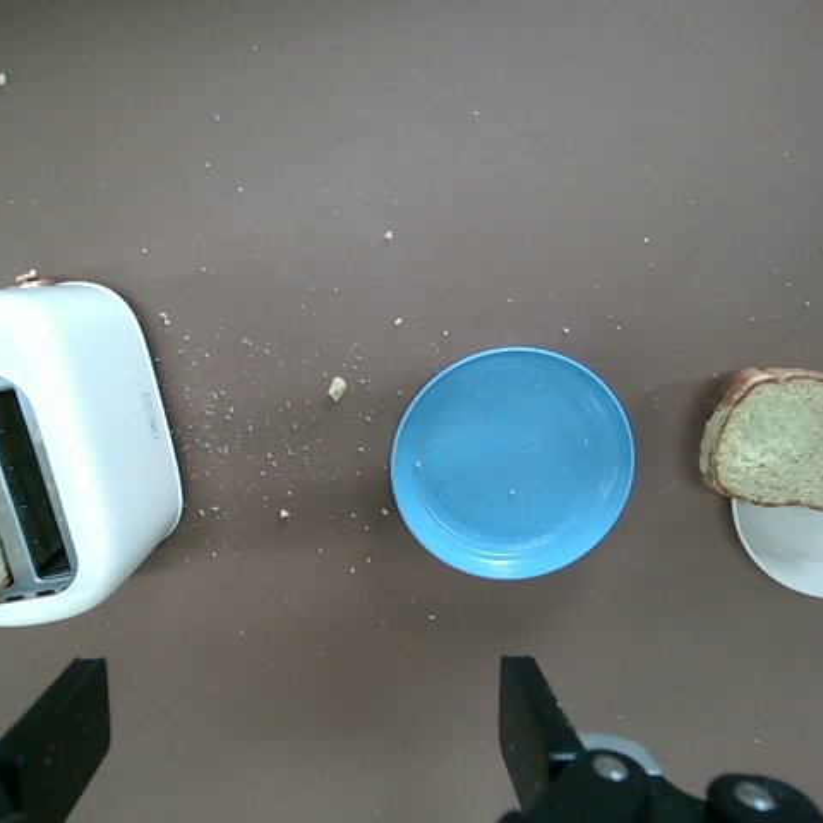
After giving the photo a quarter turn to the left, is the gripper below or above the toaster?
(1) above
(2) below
1
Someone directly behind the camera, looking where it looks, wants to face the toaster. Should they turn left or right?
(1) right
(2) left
2
